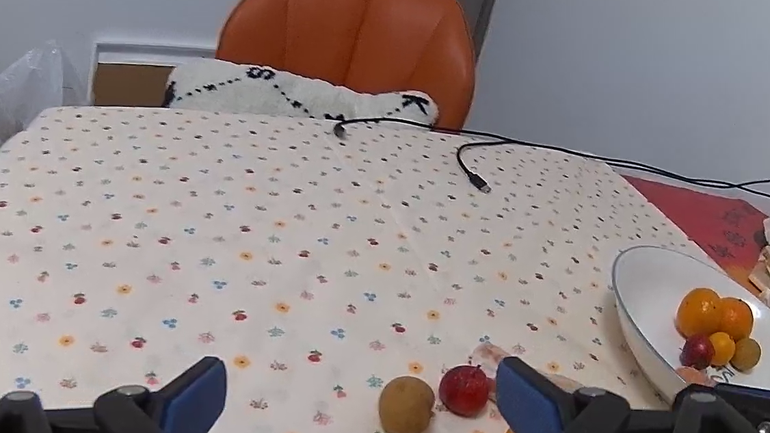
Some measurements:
the red fruit seen at 465,387 or the plate farther away = the plate
